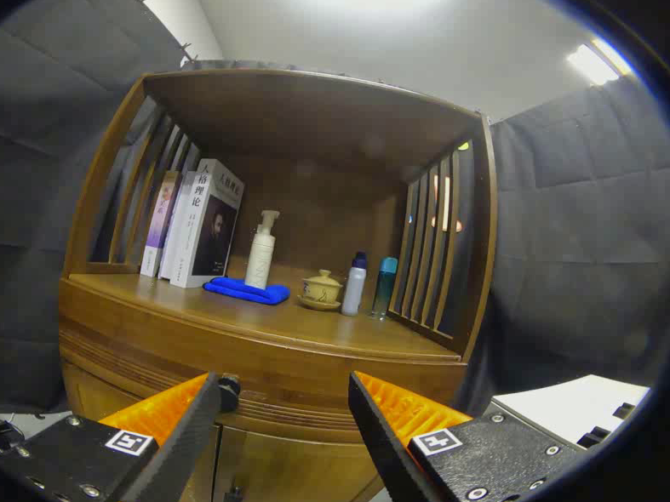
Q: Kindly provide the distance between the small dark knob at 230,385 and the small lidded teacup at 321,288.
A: ~12 inches
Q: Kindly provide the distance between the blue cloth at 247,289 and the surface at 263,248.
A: ~4 inches
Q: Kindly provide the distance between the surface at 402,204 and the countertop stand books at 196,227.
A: ~19 inches
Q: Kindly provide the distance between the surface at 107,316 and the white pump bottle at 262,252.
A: ~13 inches
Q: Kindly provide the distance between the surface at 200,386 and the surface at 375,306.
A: ~19 inches
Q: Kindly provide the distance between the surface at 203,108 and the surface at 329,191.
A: ~15 inches
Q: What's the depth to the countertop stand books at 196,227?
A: ~17 inches
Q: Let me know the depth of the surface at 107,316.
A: ~9 inches
